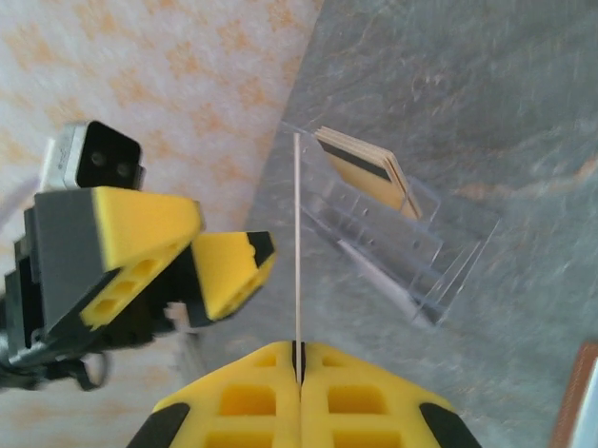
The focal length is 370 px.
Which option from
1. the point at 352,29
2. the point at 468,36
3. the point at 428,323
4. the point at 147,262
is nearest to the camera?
the point at 147,262

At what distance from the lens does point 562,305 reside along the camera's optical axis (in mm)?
223

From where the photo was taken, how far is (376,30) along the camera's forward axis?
444mm

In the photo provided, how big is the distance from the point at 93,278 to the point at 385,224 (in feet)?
0.899

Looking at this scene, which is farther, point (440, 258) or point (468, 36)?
point (468, 36)

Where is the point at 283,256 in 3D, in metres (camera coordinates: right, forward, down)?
(-0.021, 0.498, 0.043)

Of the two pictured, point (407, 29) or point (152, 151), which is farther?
point (152, 151)

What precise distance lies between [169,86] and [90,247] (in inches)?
20.32

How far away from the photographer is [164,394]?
0.732 m

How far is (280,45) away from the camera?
0.645 m

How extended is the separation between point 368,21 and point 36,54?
440 mm

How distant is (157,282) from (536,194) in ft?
0.841

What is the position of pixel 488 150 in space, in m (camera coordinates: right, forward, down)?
(0.148, 0.287, -0.057)

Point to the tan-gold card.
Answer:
(298, 234)

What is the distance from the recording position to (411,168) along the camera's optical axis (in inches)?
13.67

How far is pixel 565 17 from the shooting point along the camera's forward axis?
26.2cm

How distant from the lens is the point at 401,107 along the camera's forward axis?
1.243 ft

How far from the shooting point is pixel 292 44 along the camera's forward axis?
0.654m
